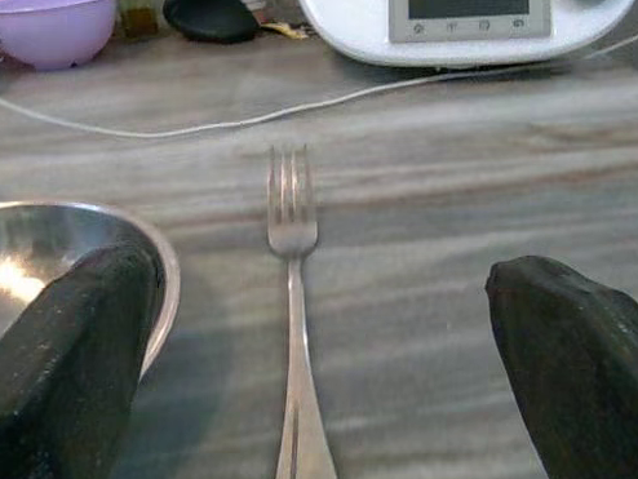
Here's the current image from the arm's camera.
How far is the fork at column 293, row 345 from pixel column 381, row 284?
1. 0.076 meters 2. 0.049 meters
2
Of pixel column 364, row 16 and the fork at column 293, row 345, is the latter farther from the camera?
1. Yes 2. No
2
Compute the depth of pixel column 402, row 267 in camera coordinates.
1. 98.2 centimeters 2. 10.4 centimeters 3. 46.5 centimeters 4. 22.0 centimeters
4
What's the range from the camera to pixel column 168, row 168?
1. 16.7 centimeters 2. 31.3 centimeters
2
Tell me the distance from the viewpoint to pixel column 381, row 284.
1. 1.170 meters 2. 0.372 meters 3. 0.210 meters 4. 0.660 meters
3
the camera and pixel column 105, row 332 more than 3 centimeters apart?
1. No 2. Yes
2
